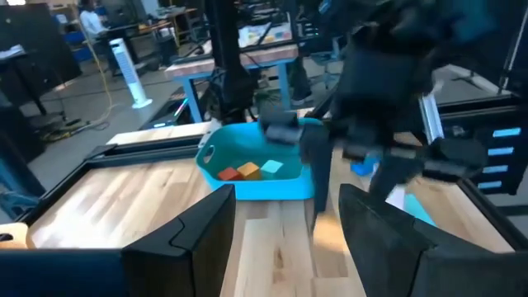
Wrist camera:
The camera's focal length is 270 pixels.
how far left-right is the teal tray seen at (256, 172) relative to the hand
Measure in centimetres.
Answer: Looks like 2.6 centimetres left.
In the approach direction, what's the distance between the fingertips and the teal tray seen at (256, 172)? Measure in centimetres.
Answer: 32.2 centimetres.
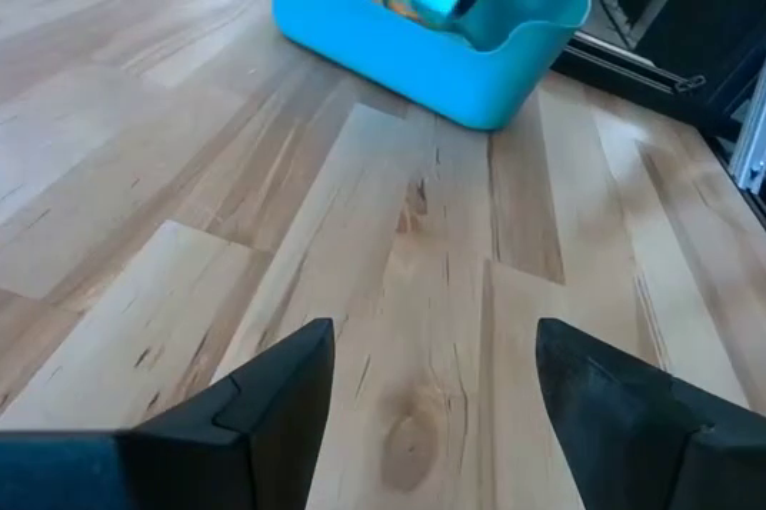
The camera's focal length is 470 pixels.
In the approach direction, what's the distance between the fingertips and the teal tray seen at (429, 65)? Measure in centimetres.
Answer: 20.5 centimetres.
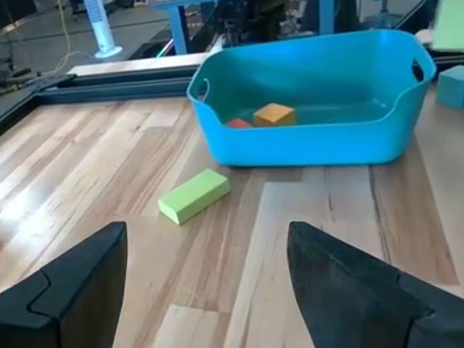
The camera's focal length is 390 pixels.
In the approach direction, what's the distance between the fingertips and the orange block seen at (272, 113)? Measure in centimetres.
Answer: 30.2 centimetres.
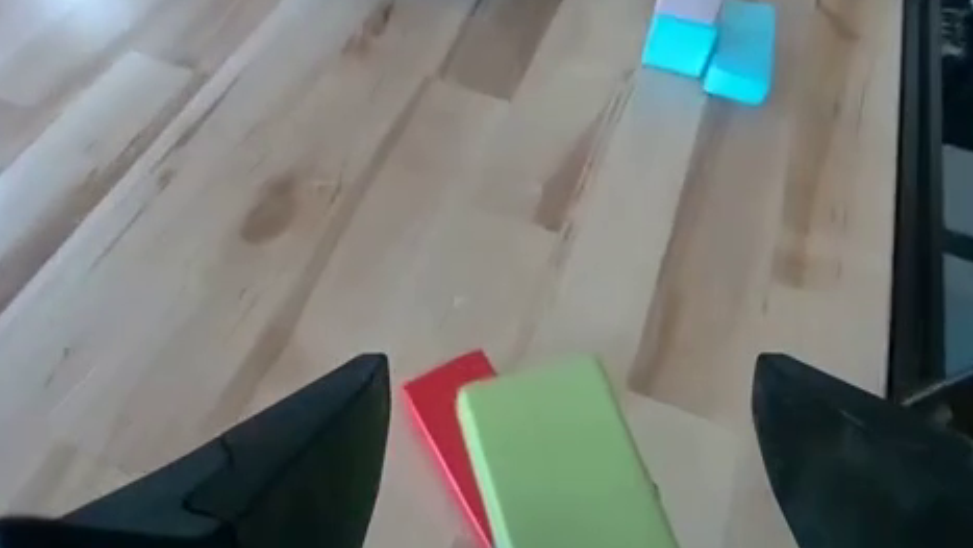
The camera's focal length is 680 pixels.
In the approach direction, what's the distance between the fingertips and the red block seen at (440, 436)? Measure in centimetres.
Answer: 8.9 centimetres.
